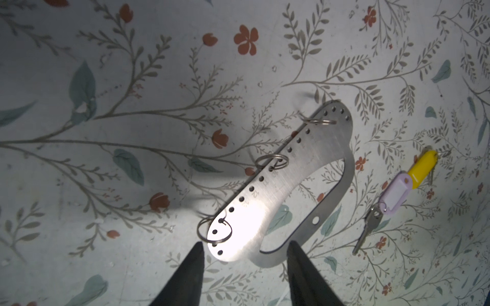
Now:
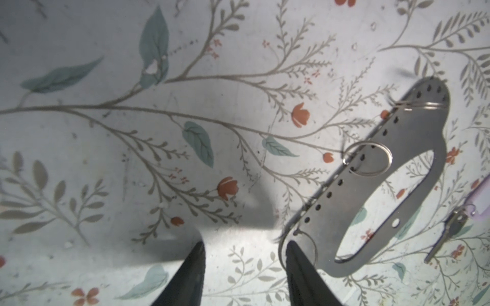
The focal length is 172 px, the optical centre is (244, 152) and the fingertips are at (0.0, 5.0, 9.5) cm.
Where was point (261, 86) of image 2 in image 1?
[182, 118]
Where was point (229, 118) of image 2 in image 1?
[155, 145]
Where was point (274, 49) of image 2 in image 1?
[190, 89]
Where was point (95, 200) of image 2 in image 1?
[31, 220]
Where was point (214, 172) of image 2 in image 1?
[145, 189]
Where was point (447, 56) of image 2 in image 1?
[340, 88]
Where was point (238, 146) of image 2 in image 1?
[166, 166]
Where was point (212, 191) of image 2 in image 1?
[145, 206]
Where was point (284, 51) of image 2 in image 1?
[200, 90]
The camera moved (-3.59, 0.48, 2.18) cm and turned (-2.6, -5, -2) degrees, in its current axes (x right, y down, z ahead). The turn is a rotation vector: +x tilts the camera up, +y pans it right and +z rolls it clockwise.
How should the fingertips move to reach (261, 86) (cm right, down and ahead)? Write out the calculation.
In image 1: (182, 118)
Lens distortion: small
Corrected for the turn = (182, 118) rotated by (2.6, 5, 2) degrees = (199, 109)
Parallax in x = 199 − 261 = -62 px
Pixels from centre = 199 − 244 = -45 px
Depth = (focal length × move right − pixels from centre × move ahead) ÷ parallax = (172 × (-3.59) − (-45) × 2.18) ÷ (-62) = (-617.48 − (-98.1)) ÷ (-62) = -519.38 ÷ (-62) = 8.4 cm
Right of the camera ≈ 0.8 cm
Down from the camera ≈ -3.0 cm
Offset = (right, down, depth) − fingertips = (0.8, -3.0, 8.4) − (0.0, 5.0, 9.5) = (0.8, -8.0, -1.1) cm
Between the fingers? no
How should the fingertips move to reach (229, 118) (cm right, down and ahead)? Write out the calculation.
In image 1: (155, 145)
Lens distortion: small
Corrected for the turn = (155, 145) rotated by (2.6, 5, 2) degrees = (173, 135)
Parallax in x = 173 − 229 = -56 px
Pixels from centre = 173 − 244 = -71 px
Depth = (focal length × move right − pixels from centre × move ahead) ÷ parallax = (172 × (-3.59) − (-71) × 2.18) ÷ (-56) = (-617.48 − (-154.78)) ÷ (-56) = -462.7 ÷ (-56) = 8.3 cm
Right of the camera ≈ -0.8 cm
Down from the camera ≈ -1.5 cm
Offset = (right, down, depth) − fingertips = (-0.8, -1.5, 8.3) − (0.0, 5.0, 9.5) = (-0.8, -6.5, -1.2) cm
Between the fingers? no
